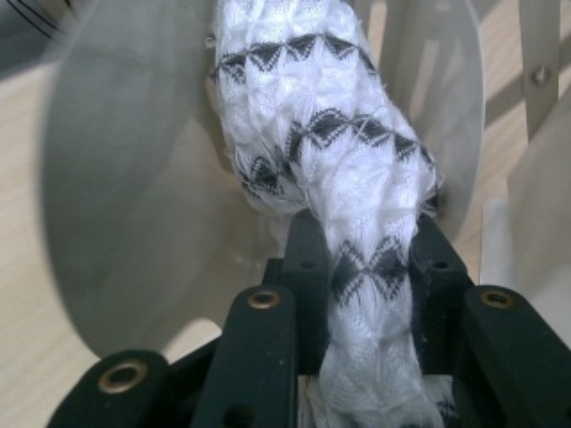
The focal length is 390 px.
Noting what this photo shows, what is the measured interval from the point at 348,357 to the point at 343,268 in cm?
1.9

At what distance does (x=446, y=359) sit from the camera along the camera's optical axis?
0.077m

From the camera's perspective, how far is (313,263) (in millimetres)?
82

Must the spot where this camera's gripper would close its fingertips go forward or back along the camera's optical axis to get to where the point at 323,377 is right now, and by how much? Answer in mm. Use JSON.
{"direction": "back", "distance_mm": 32}

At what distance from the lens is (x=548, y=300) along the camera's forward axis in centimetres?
20.6

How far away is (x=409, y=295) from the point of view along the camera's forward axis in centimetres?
8.2

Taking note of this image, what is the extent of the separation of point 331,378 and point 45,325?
200 millimetres

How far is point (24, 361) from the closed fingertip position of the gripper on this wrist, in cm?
19.6

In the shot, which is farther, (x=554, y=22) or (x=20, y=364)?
(x=20, y=364)

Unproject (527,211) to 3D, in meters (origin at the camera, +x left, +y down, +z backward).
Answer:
(-0.126, -0.001, -0.191)

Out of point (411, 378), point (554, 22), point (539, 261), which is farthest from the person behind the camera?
point (539, 261)

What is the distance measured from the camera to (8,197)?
272mm

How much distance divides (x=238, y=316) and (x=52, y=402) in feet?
0.603

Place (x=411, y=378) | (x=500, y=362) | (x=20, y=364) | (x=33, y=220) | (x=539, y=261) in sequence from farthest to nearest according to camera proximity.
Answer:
(x=33, y=220) > (x=20, y=364) > (x=539, y=261) > (x=411, y=378) > (x=500, y=362)

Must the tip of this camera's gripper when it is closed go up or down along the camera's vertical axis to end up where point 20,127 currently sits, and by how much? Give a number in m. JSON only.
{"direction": "up", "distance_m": 0.072}

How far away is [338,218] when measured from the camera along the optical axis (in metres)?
0.087

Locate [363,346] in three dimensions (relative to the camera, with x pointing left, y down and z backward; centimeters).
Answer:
(-1.6, 2.8, -7.9)

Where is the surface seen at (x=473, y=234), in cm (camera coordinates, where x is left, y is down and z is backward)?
(-11.7, 1.3, -23.1)

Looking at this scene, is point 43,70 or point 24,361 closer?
point 24,361

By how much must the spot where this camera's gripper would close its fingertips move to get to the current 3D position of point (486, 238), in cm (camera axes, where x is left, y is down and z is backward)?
(-10.4, 0.7, -11.7)

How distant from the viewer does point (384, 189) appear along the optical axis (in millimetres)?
89

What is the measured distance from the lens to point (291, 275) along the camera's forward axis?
0.080m

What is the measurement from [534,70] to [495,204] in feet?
0.337

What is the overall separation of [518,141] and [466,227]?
0.093 meters

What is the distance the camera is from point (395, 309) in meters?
0.081

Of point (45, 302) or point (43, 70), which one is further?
point (43, 70)
